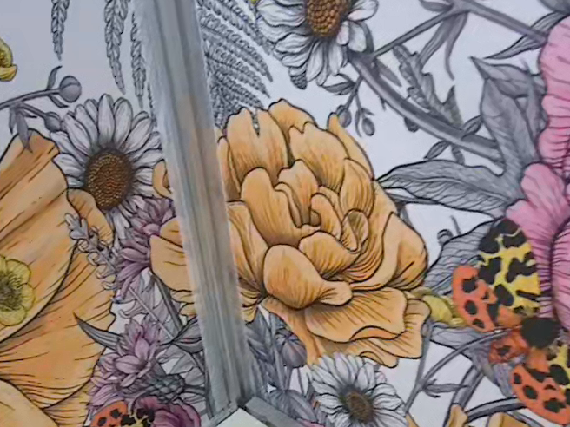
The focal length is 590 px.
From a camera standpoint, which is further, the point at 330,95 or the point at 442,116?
the point at 330,95

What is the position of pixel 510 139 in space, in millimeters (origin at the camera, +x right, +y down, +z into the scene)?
(143, -39, 414)

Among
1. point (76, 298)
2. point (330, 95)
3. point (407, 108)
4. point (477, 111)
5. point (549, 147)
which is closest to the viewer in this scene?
point (549, 147)

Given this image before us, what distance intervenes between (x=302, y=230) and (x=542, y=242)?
0.748 ft

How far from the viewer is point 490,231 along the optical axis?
442 mm

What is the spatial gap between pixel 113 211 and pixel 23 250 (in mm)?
98

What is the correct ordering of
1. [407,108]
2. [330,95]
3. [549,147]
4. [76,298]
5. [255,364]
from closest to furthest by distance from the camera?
1. [549,147]
2. [407,108]
3. [330,95]
4. [76,298]
5. [255,364]

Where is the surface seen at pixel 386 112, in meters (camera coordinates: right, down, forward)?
(0.073, -0.064, 0.475)

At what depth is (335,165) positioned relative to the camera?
52.8 cm

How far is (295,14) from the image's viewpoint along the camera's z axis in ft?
1.664

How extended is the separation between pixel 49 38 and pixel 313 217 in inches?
10.56

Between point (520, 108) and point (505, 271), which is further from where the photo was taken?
point (505, 271)

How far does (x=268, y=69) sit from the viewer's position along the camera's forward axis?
0.547 metres

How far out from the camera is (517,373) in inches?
18.11

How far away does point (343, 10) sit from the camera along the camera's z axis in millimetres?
476

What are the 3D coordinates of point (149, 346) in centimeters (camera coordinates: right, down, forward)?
(-15.8, 14.6, 65.1)

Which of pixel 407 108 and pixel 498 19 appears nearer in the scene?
pixel 498 19

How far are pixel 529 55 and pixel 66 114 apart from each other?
369mm

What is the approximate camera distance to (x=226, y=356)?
28.50 inches

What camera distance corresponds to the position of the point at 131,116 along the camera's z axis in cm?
58.7

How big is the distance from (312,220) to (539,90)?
228mm

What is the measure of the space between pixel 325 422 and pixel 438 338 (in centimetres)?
22.2

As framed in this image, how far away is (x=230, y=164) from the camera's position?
2.057 ft
